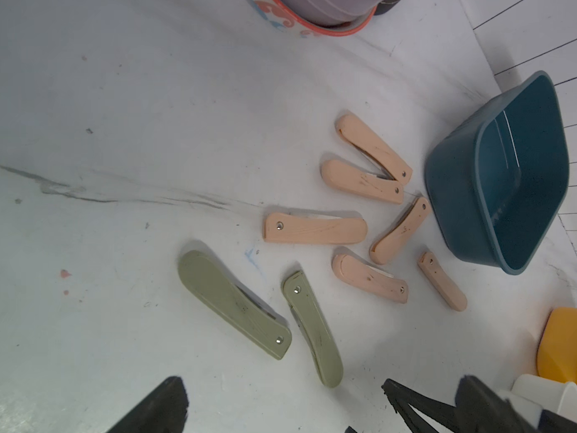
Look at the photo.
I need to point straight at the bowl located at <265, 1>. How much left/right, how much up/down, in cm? 3 cm left; 13 cm up
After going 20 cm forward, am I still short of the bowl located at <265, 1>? No
